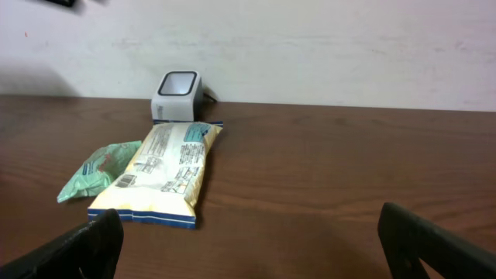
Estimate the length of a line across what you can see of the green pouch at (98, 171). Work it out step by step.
Real size: about 11.4 cm
Edges: (70, 198), (130, 142)
Size in pixels = sqrt((130 - 70)^2 + (198 - 142)^2) = 82 px
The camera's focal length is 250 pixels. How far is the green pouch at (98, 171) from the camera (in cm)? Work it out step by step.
Depth = focal length * real size / size in pixels = 250 * 11.4 / 82 = 34.8 cm
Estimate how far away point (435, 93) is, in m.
0.527
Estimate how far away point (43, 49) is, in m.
0.640
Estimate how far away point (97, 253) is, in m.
0.077
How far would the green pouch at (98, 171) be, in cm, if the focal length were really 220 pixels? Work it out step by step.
Depth = focal length * real size / size in pixels = 220 * 11.4 / 82 = 30.6 cm
